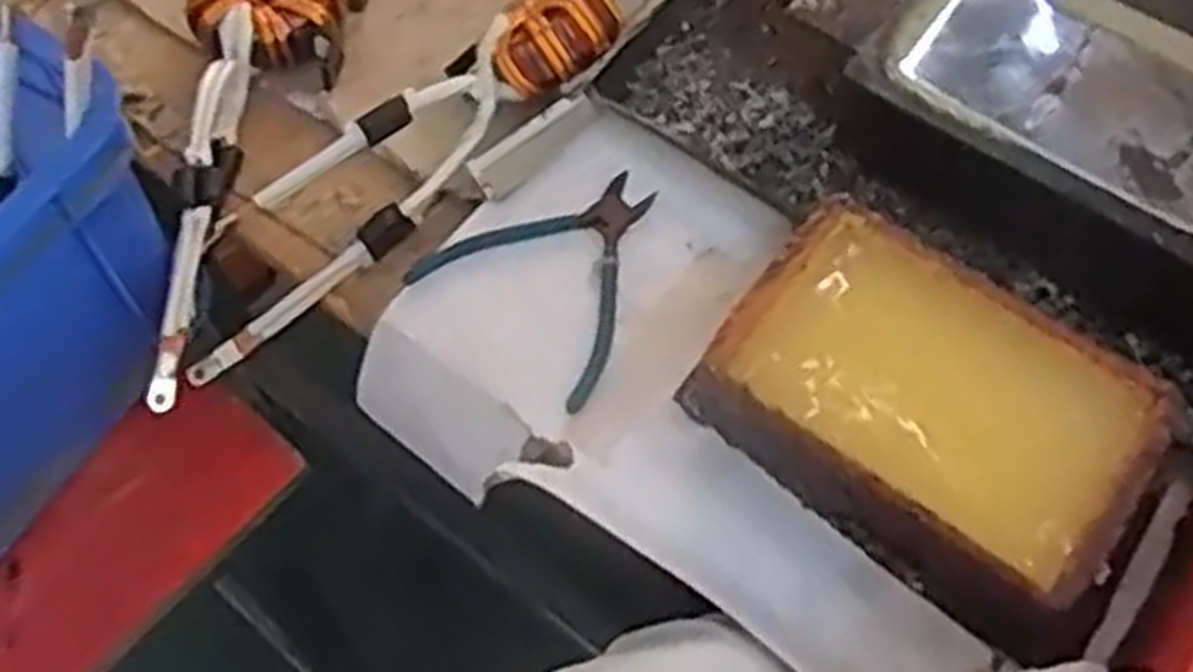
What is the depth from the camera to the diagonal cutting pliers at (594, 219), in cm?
70.4
